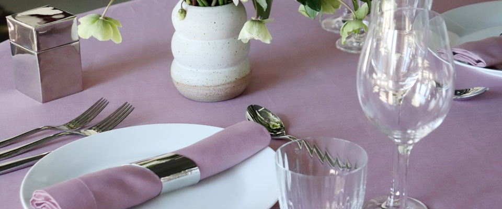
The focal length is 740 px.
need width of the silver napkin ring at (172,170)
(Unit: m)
My estimate is 0.035 metres.
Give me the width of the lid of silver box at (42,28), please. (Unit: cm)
Around 4.7 centimetres, I'd say.
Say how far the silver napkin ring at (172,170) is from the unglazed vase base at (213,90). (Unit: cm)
It comes to 18.0 centimetres.
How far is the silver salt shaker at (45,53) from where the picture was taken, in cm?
Maybe 80.9 centimetres.
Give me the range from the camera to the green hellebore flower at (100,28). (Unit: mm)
About 763 millimetres.
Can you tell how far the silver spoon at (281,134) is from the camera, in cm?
Around 75.5 centimetres.
